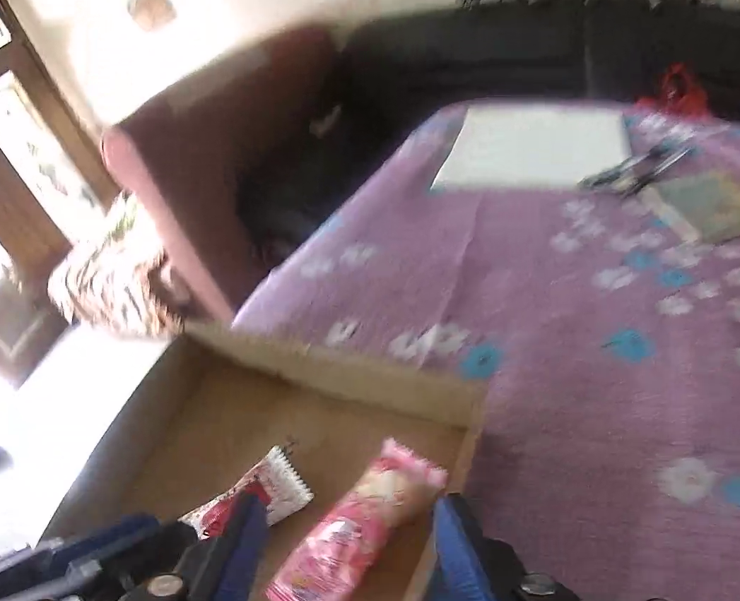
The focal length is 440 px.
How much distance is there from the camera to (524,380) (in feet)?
0.719

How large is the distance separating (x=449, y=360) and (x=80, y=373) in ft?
7.560

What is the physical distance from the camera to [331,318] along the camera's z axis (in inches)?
11.69

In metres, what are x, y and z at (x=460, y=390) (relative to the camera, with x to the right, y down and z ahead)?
(0.040, 0.039, 0.186)

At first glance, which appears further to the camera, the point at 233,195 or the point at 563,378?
the point at 233,195

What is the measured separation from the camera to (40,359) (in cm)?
228.1

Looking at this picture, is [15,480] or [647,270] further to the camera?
[15,480]

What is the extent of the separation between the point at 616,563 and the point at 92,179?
342.1 centimetres

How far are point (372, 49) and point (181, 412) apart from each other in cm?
144.5

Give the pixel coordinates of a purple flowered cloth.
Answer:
[654, 342]

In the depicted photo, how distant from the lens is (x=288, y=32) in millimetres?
1411

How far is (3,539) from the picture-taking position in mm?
1245

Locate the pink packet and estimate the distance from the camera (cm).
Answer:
[357,532], 16.4 cm

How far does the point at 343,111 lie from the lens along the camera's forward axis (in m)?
1.466

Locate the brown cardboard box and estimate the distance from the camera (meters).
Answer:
(357,370), 0.215 meters

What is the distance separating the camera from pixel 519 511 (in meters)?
0.169

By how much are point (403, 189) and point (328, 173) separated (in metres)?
0.890

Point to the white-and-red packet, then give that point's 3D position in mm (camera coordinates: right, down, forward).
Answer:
(275, 486), at (-47, 92, 200)

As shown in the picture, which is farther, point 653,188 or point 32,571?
point 653,188

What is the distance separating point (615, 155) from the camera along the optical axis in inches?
14.34

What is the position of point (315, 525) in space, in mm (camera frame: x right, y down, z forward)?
(-26, 107, 188)
